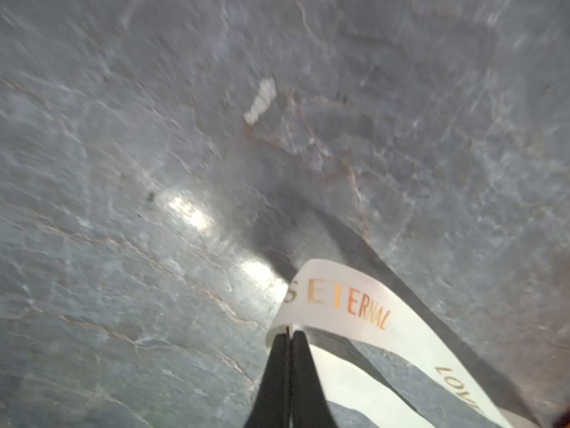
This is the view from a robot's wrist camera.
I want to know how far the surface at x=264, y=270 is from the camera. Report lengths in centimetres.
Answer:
12.0 centimetres.
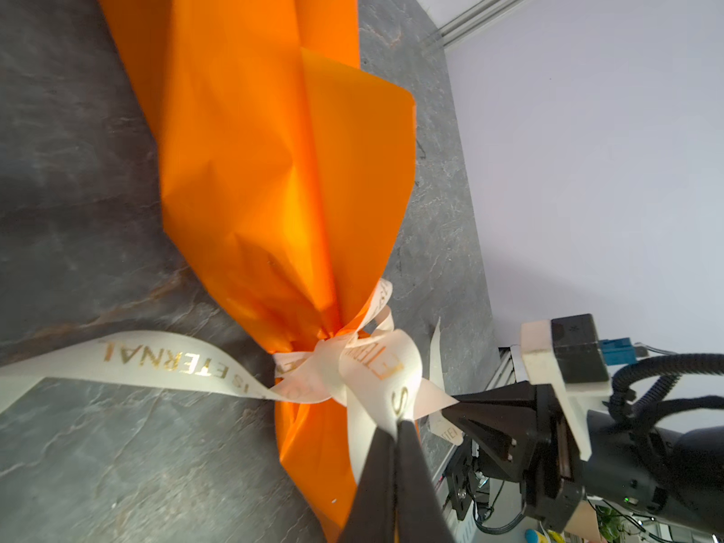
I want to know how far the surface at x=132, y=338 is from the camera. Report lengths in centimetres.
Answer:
16.4 centimetres.
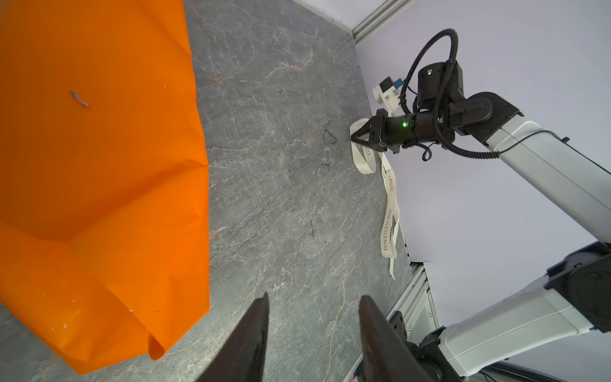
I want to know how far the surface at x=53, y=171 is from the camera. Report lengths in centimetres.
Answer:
15.2 centimetres.
